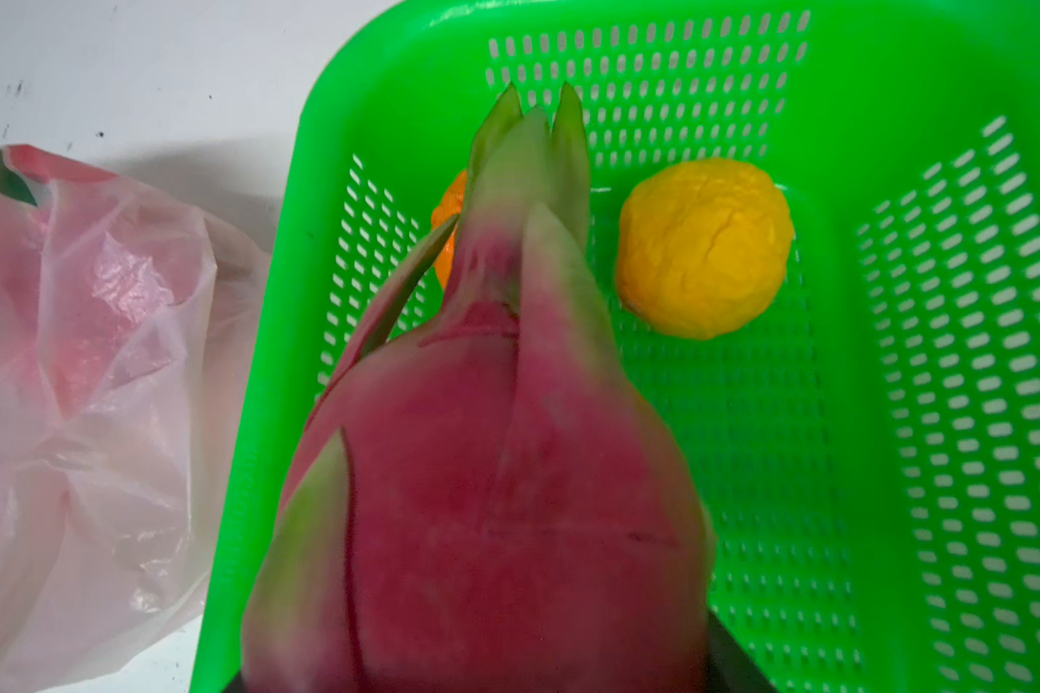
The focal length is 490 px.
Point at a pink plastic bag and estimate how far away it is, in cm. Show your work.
Location: (31, 313)
Opposite edges: (33, 148), (33, 691)
Size in pixels = 691 - 148 = 543 px
Real size ≈ 19.5 cm
Distance from the camera = focal length * real size / size in pixels = 490 * 19.5 / 543 = 17.6 cm
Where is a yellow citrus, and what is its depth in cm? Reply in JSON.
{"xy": [708, 225], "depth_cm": 18.7}
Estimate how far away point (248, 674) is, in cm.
6.2
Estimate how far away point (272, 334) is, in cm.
16.5
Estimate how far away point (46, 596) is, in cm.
16.6
